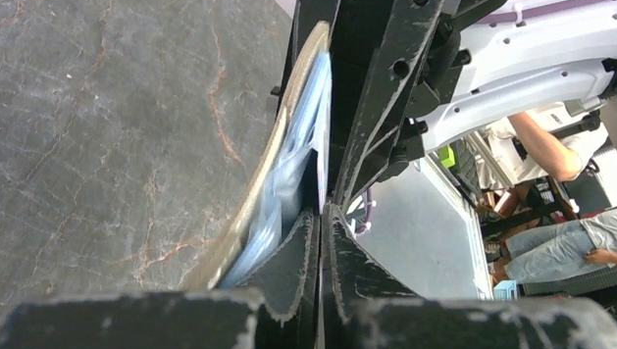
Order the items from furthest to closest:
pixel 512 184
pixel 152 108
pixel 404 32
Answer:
1. pixel 512 184
2. pixel 152 108
3. pixel 404 32

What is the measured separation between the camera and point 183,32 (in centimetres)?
45.3

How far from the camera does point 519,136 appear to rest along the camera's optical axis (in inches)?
54.50

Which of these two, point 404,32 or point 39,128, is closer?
point 404,32

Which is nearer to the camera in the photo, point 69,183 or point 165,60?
point 69,183

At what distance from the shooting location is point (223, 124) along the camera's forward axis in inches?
17.36

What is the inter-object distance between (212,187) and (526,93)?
319mm

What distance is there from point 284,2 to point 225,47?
225 millimetres

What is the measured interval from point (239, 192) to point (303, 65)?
0.947 feet

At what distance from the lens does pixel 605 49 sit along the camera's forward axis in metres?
0.354

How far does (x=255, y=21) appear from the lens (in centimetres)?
58.6

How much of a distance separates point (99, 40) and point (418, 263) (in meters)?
0.528

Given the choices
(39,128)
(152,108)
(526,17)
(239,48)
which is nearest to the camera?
(39,128)

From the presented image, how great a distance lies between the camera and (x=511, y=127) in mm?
1436

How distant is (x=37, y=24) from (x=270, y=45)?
1.018 feet

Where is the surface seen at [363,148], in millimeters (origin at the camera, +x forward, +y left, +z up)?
(181, -24, 11)

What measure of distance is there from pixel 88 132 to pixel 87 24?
0.106 metres

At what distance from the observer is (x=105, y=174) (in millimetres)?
318

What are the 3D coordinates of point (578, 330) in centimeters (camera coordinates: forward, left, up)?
(3.1, -2.0, -1.2)

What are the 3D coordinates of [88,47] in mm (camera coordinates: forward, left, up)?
(352, 181, 105)

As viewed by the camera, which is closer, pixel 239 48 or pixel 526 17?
pixel 526 17

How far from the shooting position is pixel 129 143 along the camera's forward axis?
34.6cm

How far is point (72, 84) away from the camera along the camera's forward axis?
1.070 ft
